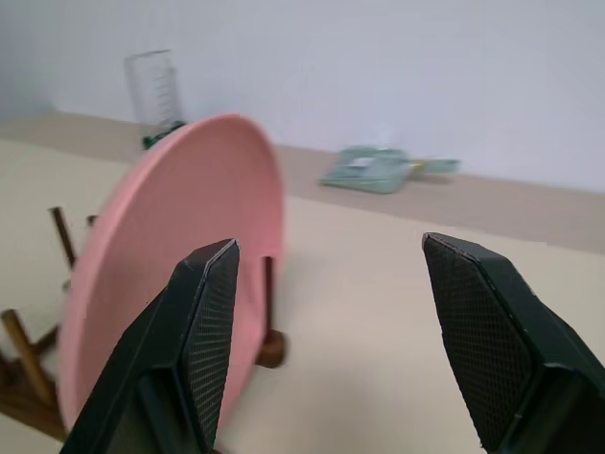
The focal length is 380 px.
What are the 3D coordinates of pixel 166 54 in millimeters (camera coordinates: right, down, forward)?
(-265, -337, 725)

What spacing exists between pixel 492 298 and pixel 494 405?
20mm

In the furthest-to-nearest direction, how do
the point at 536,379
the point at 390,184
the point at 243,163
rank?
the point at 390,184
the point at 243,163
the point at 536,379

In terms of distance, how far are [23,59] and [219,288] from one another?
1045mm

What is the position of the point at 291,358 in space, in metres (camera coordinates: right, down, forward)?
(-0.008, 0.104, 0.300)

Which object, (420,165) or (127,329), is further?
(420,165)

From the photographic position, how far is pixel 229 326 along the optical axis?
88 millimetres

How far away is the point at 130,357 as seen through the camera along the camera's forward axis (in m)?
0.060

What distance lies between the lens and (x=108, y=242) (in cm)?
11.3

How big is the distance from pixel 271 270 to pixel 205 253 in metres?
0.194

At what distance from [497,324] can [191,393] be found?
0.054 meters

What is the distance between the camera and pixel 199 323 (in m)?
0.067

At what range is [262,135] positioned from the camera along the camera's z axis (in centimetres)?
21.8

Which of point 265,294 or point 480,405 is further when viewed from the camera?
point 265,294

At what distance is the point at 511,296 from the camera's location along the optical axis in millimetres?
67

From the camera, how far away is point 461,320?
8.1 centimetres

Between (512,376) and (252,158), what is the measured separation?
7.40 inches

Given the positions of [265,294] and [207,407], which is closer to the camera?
[207,407]

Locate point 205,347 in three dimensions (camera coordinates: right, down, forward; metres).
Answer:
(-0.018, 0.023, 0.070)

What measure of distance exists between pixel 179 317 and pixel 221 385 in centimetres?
2.4

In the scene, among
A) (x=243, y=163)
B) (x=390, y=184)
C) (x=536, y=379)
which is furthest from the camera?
(x=390, y=184)

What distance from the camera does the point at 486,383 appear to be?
71 millimetres

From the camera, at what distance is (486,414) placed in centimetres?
7.1
